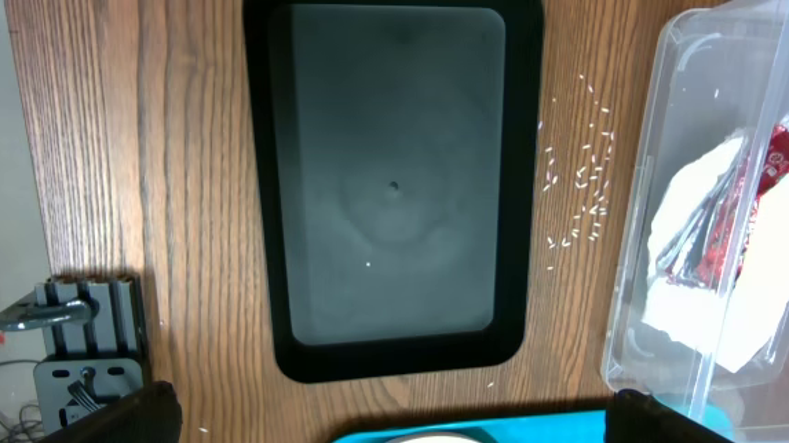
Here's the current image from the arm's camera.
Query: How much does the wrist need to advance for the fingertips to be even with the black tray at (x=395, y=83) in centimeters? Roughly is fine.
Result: 26 centimeters.
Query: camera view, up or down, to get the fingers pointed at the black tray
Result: Up.
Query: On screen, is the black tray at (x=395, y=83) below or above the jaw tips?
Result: Above.
